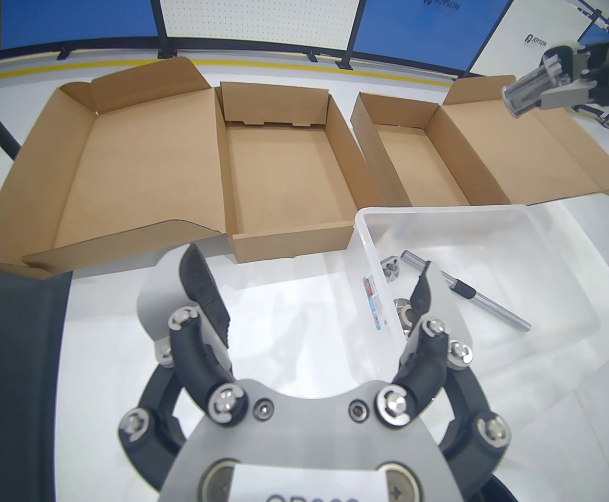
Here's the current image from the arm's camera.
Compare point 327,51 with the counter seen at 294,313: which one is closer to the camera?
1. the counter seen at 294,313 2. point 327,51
1.
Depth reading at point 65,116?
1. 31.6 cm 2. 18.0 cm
1.
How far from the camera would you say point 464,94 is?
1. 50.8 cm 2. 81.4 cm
1.
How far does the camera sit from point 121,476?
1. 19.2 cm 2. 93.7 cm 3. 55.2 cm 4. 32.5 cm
1.
